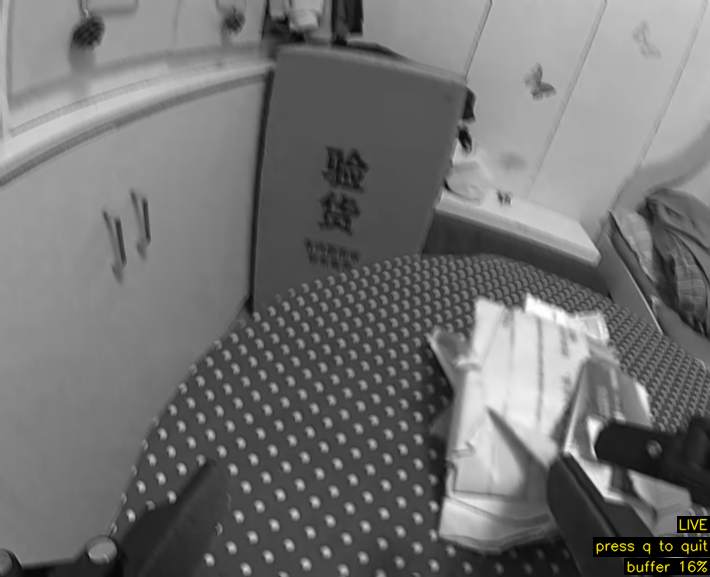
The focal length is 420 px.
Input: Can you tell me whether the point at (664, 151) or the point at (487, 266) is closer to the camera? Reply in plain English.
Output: The point at (487, 266) is closer.
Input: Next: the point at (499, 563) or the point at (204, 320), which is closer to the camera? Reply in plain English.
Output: The point at (499, 563), it seems.
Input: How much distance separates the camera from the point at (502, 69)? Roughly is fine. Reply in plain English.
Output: Roughly 134 cm from the viewpoint.
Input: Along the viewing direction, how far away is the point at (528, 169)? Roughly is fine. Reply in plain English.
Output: Approximately 153 cm.
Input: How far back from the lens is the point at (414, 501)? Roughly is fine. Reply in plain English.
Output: Depth: 19 cm.
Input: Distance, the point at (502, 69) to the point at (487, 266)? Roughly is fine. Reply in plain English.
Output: It comes to 132 cm.
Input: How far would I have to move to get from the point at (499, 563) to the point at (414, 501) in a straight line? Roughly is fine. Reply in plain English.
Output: Approximately 6 cm.
